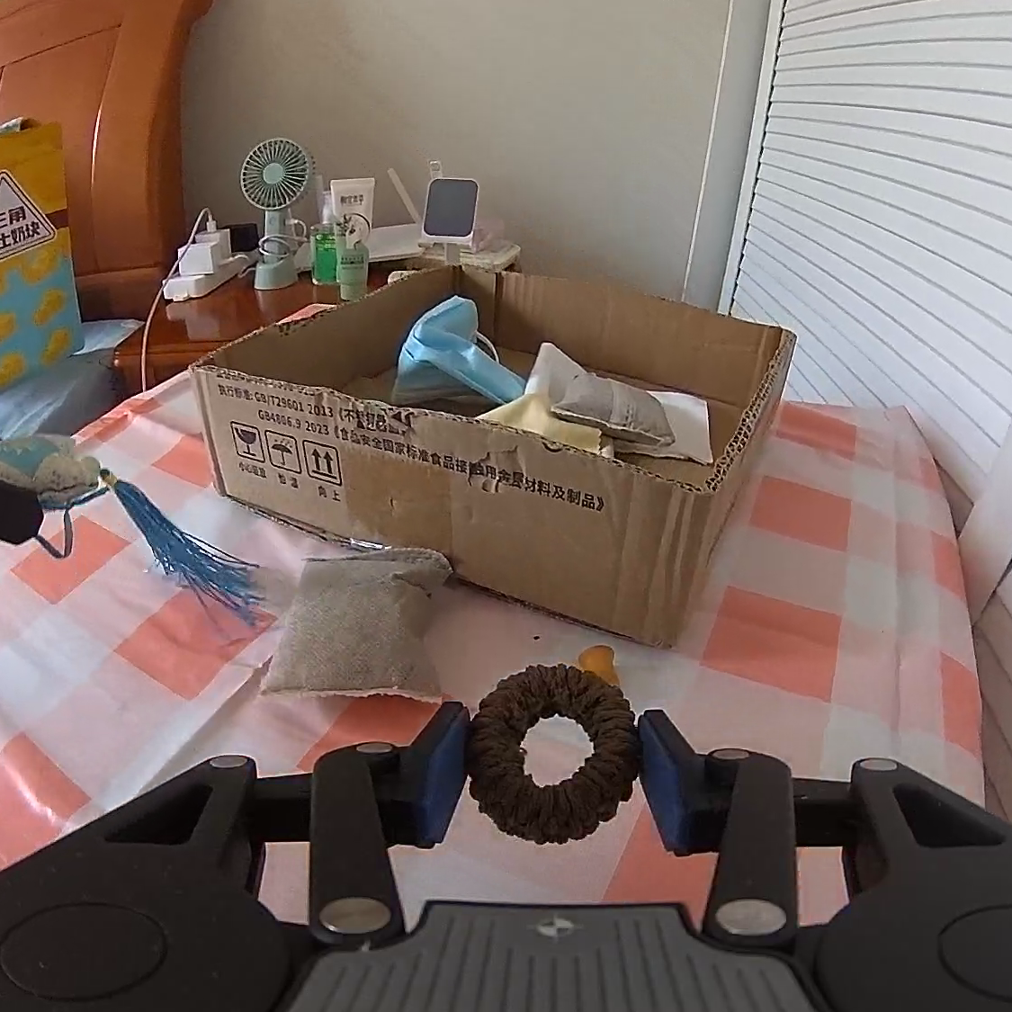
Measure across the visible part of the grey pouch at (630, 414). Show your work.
Real size ≈ 6.0 cm
Opposite edges: (565, 390), (672, 430)
Apparent size = √((672 − 565)² + (430 − 390)²) = 114 px
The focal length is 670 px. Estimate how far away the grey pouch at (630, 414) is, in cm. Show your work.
Depth = focal length × real size / apparent size = 670 × 6.0 / 114 = 35.3 cm
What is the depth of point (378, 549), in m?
0.296
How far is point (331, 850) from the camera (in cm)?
6.8
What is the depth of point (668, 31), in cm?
76.3
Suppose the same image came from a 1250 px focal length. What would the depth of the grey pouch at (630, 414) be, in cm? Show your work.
Depth = focal length × real size / apparent size = 1250 × 6.0 / 114 = 65.8 cm
